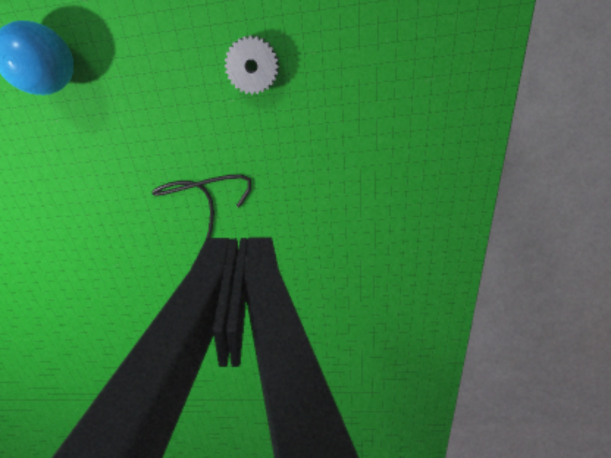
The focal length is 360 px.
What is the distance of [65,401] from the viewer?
1.871ft

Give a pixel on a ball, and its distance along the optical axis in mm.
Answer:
[33,57], 255 mm

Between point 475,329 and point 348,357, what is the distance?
1.265 meters

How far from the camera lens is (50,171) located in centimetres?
35.8

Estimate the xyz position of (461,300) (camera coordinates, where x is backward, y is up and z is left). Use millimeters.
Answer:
(-443, -84, -183)

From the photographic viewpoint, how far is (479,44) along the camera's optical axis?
0.989ft

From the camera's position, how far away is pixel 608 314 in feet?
4.947

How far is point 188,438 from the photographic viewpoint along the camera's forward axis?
2.015 feet

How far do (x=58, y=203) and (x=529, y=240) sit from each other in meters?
1.430

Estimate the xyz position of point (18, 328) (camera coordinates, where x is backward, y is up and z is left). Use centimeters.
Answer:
(-48.3, -14.2, 41.3)

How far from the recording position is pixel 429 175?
1.183 ft

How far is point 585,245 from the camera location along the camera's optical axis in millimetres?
1344

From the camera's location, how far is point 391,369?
509mm

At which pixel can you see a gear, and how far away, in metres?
(243, 69), 0.294 metres
